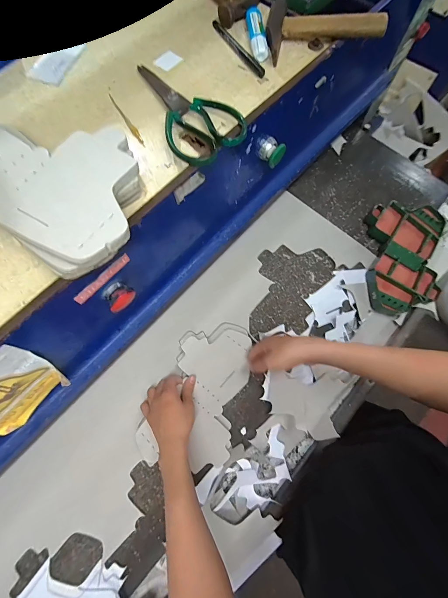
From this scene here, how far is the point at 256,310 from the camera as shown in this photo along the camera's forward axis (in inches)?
25.47

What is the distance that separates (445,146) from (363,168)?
0.800 m

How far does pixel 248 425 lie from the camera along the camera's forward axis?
571mm

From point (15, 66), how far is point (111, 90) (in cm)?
15.4

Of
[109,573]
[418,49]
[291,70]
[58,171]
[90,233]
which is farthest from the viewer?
[418,49]

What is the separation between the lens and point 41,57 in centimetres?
44.0

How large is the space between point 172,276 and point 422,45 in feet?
4.439

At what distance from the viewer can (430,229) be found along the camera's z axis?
2.224ft

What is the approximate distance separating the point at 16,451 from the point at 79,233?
0.376m

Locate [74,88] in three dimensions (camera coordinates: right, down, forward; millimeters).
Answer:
(-215, -303, 424)

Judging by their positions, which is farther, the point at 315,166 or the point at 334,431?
the point at 315,166

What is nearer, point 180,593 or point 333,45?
point 180,593

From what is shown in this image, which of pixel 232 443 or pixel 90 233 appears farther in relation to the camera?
pixel 232 443

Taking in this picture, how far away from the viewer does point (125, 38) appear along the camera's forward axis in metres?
0.458

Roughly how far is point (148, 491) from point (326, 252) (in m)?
0.612

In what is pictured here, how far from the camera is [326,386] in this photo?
0.591 m

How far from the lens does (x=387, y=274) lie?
64.0 cm

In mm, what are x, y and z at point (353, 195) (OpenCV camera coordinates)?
(327, -260, 739)

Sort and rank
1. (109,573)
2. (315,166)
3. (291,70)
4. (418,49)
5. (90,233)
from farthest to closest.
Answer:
(418,49) > (315,166) > (109,573) > (291,70) > (90,233)

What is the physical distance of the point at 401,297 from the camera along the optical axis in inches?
25.04

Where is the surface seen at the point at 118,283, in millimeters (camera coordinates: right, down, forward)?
(-140, -21, 391)

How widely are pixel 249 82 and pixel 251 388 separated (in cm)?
51.6

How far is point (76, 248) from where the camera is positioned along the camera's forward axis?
284 mm
